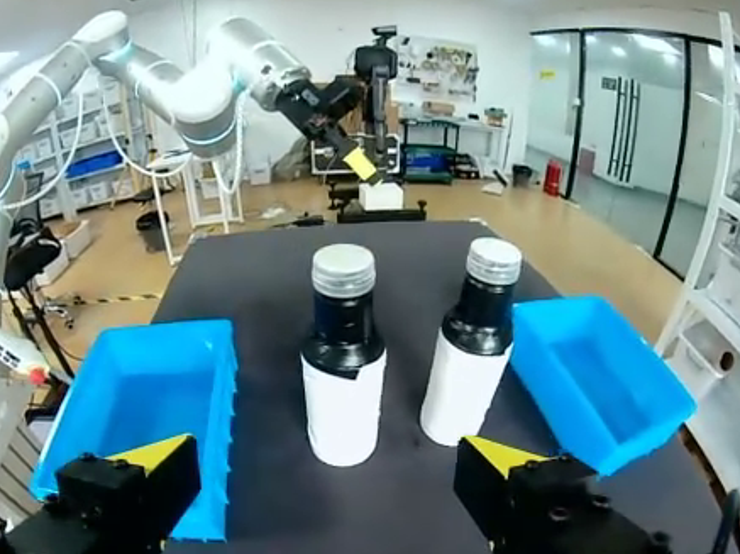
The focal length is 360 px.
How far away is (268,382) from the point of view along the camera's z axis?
1.258 feet

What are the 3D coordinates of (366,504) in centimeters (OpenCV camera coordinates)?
(0.0, 19.2, 26.2)

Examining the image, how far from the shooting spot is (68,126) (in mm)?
2929

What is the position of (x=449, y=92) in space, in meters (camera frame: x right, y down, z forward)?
(1.037, -2.373, 4.075)

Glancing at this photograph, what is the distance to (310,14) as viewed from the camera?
332.6 centimetres

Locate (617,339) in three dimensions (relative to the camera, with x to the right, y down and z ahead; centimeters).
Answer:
(34.0, 7.4, 40.0)

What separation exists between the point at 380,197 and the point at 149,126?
306.1cm

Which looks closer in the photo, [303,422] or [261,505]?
[261,505]

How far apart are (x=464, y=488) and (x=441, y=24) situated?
485.8 cm

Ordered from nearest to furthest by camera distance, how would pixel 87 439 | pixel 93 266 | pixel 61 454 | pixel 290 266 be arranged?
pixel 61 454 < pixel 87 439 < pixel 290 266 < pixel 93 266

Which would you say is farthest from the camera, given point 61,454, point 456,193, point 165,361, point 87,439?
point 456,193

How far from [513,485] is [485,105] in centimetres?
498.9

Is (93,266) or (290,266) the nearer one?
(290,266)

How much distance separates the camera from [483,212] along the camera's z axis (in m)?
3.190

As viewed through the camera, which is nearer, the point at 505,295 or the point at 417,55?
the point at 505,295

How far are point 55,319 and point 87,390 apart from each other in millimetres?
2147

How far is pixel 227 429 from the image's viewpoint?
0.301 m

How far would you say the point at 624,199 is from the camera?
3063 millimetres

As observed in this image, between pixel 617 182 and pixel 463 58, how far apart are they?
237.0cm

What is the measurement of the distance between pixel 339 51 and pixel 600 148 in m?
3.149

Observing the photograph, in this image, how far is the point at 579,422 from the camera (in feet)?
0.940

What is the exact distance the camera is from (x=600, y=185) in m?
3.373

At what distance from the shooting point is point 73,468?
5.2cm
